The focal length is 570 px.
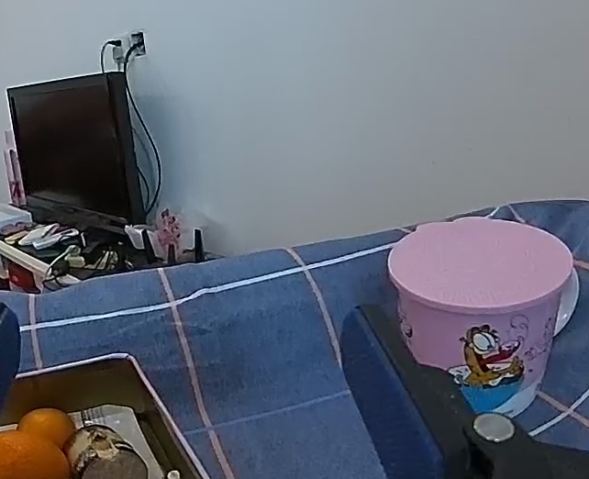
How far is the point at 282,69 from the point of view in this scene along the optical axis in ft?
4.172

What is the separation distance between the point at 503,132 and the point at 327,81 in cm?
41.4

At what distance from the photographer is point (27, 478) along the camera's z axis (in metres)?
0.216

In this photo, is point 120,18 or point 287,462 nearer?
point 287,462

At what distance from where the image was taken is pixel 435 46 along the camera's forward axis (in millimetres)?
1015

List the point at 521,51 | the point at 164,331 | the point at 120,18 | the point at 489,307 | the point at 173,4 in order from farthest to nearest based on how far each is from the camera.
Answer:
the point at 120,18, the point at 173,4, the point at 521,51, the point at 164,331, the point at 489,307

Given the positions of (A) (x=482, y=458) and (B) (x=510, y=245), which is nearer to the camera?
(A) (x=482, y=458)

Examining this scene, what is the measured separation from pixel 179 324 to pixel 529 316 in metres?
0.203

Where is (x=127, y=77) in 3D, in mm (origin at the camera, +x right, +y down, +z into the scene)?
(-510, -501, 1643)

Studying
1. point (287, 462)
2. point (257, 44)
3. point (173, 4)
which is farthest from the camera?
point (173, 4)

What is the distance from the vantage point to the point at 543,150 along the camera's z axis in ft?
3.074

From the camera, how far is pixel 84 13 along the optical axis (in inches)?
68.18

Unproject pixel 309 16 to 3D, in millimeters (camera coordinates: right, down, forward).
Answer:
(45, -485, 1179)

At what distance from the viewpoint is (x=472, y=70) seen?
98.1 cm

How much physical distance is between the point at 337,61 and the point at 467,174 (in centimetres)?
37.3

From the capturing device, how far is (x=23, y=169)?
1980 millimetres

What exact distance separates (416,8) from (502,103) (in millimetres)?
246

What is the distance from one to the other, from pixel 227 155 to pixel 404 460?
1.405 m

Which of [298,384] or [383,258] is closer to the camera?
[298,384]

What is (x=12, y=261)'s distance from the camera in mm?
1812

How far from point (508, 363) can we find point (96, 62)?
1.809 metres

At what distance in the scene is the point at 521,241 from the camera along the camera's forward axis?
30.3cm

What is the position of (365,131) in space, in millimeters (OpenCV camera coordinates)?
(154, -223, 1175)
